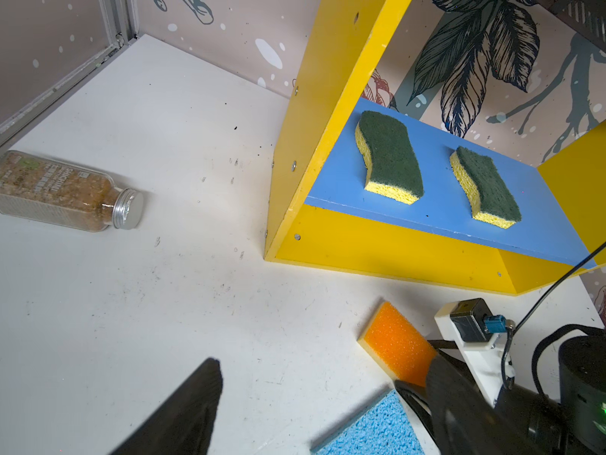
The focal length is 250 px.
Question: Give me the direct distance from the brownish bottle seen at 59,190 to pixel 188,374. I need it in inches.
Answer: ~8.3 in

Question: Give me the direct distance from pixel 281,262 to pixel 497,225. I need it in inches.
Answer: ~11.8 in

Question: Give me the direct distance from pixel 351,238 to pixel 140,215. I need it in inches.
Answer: ~11.3 in

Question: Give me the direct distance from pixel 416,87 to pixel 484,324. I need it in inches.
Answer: ~18.9 in

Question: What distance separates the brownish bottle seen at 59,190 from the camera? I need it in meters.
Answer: ~0.268 m

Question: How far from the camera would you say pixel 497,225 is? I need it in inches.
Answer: ~12.9 in

